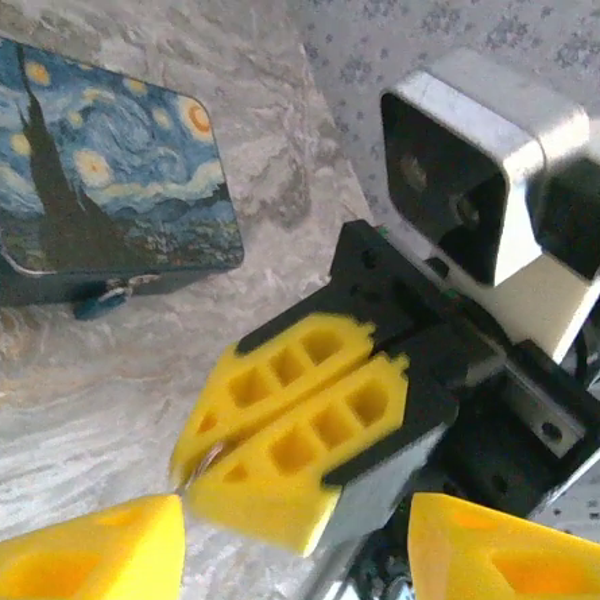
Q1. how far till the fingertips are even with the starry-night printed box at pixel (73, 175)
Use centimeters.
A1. 22.1 cm

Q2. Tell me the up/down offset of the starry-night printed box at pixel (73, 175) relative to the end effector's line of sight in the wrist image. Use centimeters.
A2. 2.2 cm up

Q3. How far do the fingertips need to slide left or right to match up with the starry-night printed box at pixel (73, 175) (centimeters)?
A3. 12.0 cm left

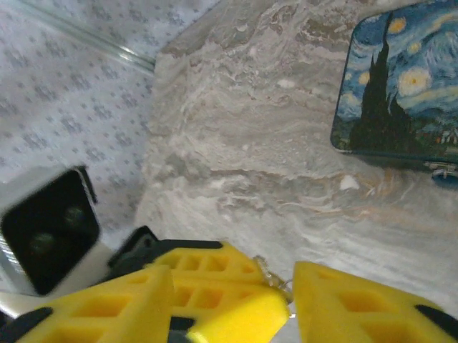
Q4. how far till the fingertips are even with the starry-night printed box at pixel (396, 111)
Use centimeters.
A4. 15.1 cm

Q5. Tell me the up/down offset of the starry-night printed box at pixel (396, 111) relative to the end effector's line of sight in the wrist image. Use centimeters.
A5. 2.1 cm up

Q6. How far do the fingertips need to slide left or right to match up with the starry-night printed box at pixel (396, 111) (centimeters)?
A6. 13.3 cm right

